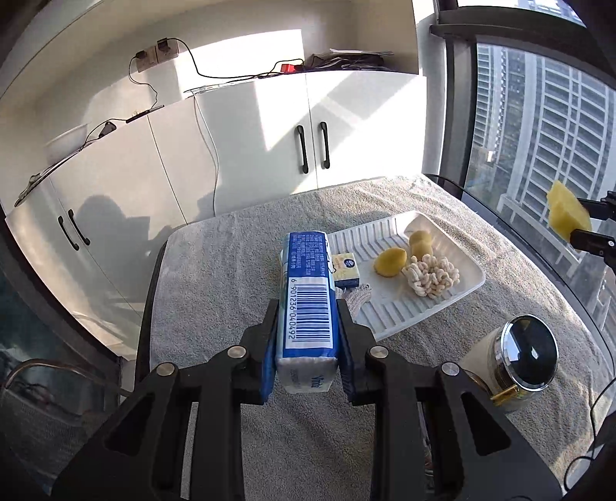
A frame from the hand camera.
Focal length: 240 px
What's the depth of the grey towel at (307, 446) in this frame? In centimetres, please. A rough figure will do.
Approximately 18 cm
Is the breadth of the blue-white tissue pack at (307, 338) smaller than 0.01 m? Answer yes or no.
No
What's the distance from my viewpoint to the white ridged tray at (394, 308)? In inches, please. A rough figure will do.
Approximately 12 in
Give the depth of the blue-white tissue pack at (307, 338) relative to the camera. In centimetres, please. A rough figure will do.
Approximately 8 cm
